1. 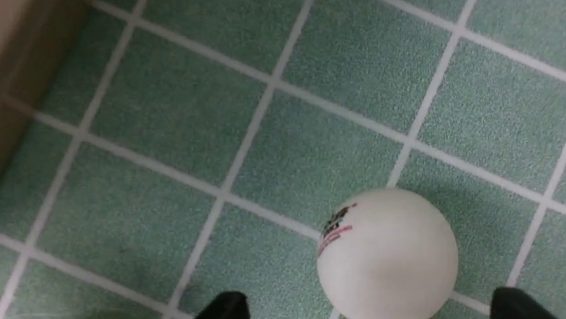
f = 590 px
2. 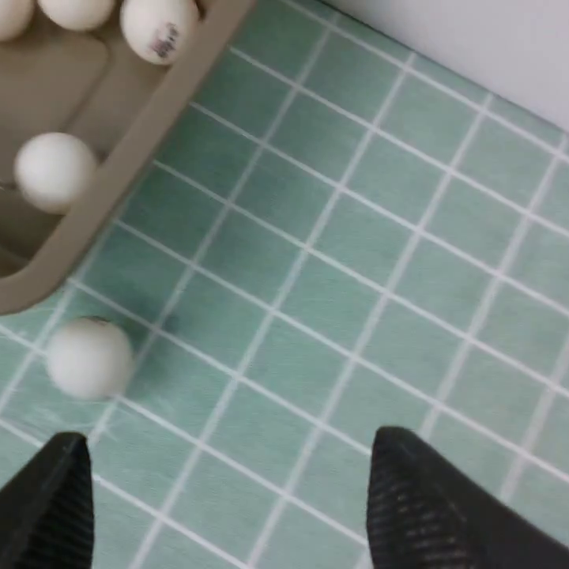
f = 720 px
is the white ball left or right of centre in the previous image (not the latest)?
Right.
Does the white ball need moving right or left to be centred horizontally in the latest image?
Right.
